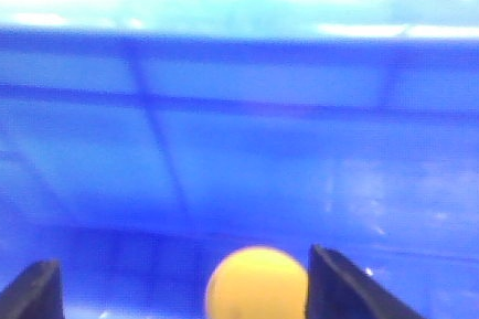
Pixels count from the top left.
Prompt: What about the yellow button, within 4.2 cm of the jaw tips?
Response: no

